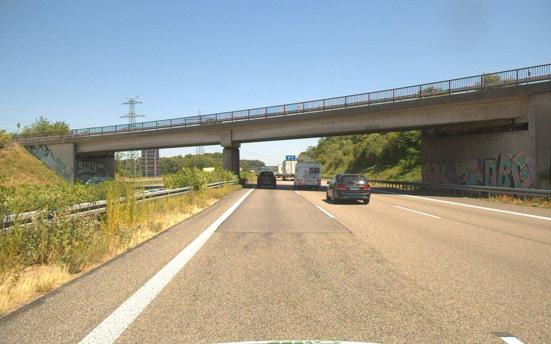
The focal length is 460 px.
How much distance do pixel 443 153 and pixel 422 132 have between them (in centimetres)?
652

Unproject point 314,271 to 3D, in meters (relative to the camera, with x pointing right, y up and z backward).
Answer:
(0.55, -1.54, -7.35)

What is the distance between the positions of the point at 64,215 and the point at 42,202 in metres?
1.21

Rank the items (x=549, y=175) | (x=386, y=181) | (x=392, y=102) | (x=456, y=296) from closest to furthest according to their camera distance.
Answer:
(x=456, y=296) → (x=549, y=175) → (x=392, y=102) → (x=386, y=181)

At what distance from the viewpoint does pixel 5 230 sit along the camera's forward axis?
6864 millimetres

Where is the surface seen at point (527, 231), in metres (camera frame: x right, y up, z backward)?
(6.57, -1.58, -12.30)

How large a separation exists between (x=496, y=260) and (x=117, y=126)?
5513 centimetres

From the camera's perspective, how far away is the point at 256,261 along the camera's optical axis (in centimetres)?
793

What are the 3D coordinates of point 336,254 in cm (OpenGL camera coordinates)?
(108, -155, -888)

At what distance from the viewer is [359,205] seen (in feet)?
73.5

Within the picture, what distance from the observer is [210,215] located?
54.9 feet

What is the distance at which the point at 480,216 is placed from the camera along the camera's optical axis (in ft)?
55.0

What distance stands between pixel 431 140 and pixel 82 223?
4295cm

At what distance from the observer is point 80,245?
7691 millimetres

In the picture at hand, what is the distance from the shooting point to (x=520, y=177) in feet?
99.8

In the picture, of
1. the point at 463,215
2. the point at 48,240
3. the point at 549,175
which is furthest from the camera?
the point at 549,175

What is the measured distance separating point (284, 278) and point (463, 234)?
6607 mm

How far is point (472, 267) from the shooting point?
24.7 ft

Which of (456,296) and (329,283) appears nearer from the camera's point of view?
(456,296)

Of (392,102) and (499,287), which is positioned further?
(392,102)

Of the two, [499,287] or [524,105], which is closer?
[499,287]

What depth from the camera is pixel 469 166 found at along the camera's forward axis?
3813cm

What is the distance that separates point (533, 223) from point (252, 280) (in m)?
11.5
